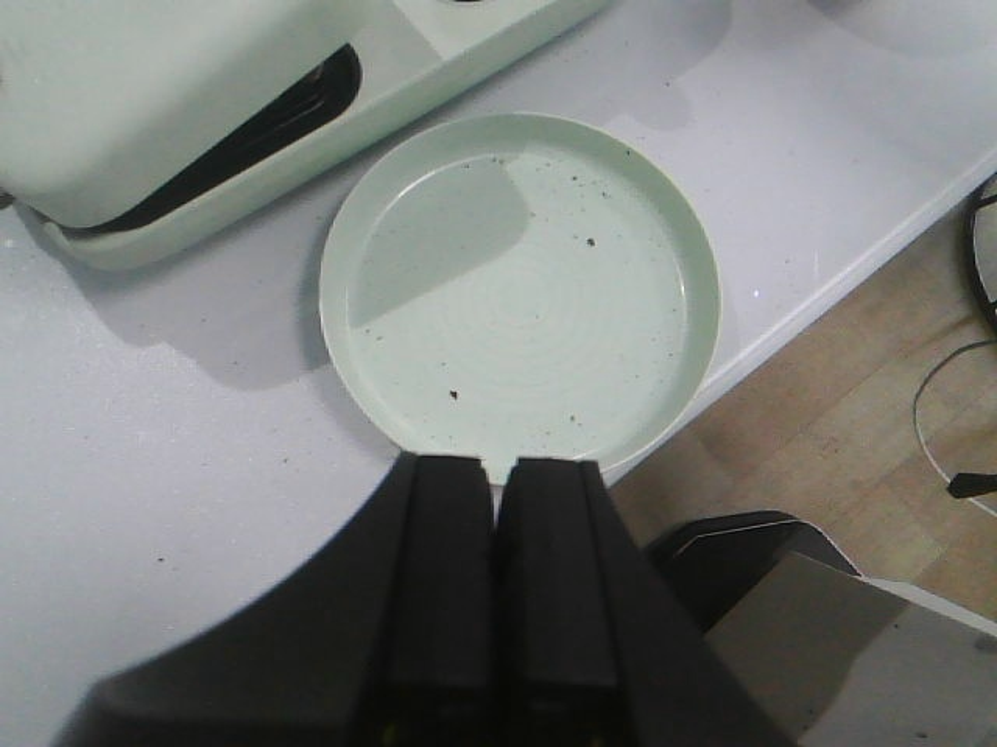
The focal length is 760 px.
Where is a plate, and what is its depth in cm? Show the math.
Position in the image: (521, 288)
Endpoints: (323, 322), (715, 271)
Size in pixels = √((715 - 323)² + (322 - 271)²) = 395 px
True size ≈ 18.3 cm
Distance = focal length × true size / size in pixels = 760 × 18.3 / 395 = 35.2 cm
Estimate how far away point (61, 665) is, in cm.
30.5
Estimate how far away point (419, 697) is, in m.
0.071
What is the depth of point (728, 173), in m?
0.400
